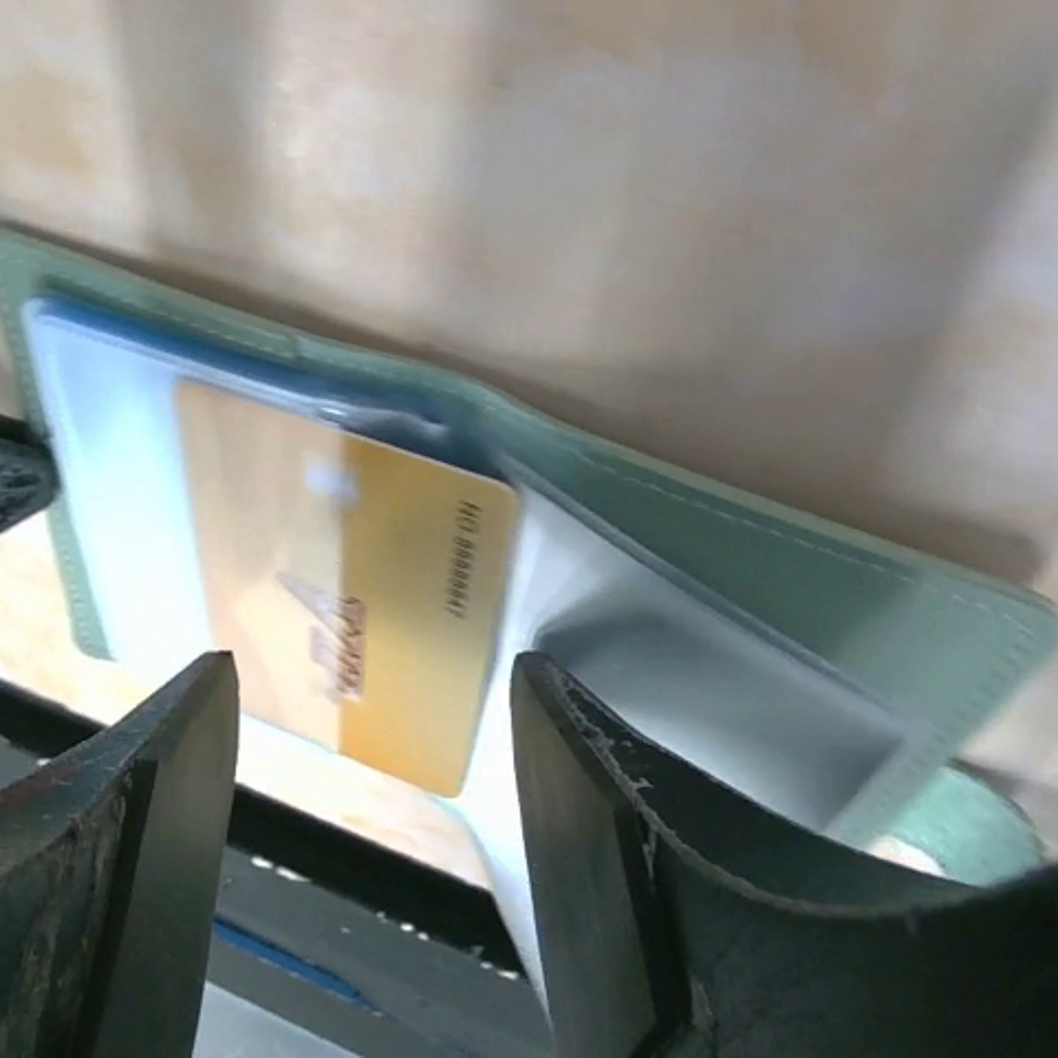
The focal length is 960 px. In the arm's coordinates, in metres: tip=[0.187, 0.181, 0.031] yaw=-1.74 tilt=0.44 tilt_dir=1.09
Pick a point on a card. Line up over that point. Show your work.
Card: pixel (355, 534)
Going straight down, the gripper lands at: (403, 619)
Offset right in the image ≈ -0.008 m
Offset up in the image ≈ 0.016 m
Image right, in the arm's axes = (cos(yaw), sin(yaw)) = (cos(-1.74), sin(-1.74)) = (-0.168, -0.986)
Image up, in the arm's axes = (-sin(yaw), cos(yaw)) = (0.986, -0.168)
Move = offset right × image right + offset up × image up = -0.008 × (-0.168, -0.986) + 0.016 × (0.986, -0.168) = (0.017, 0.005) m
Target = tip + move = (0.187, 0.181) + (0.017, 0.005) = (0.204, 0.186) m
Length of the move = √(0.017² + 0.005²) = 0.018 m
Lined up before moving (within 0.02 m)? 0.018 < 0.02, so yes
